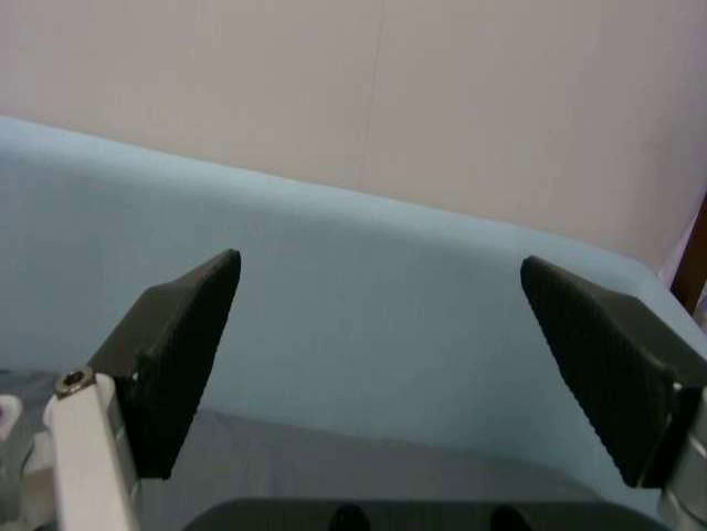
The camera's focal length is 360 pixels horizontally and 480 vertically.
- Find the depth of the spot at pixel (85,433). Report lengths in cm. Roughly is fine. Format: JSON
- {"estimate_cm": 6}
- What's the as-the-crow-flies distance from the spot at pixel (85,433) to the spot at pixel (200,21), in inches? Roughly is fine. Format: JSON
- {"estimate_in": 17}
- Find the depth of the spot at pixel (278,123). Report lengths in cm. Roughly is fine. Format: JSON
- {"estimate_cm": 42}
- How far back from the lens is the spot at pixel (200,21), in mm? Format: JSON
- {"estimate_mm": 402}
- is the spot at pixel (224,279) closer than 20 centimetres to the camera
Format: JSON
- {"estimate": true}
